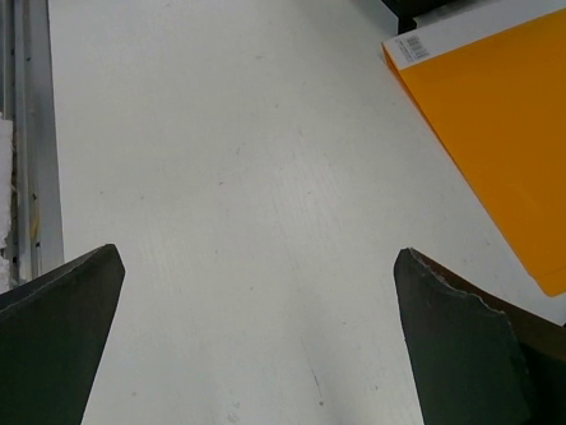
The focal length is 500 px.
Looking at this photo, what's the depth of the spot at pixel x=507, y=169 in mm?
Approx. 369 mm.
Need depth of the spot at pixel x=403, y=393 from the camera. Measure in mm.
Approx. 302 mm.
How big is the depth gap between the spot at pixel x=413, y=26 and the spot at pixel x=499, y=139 in mm?
Approx. 74 mm.
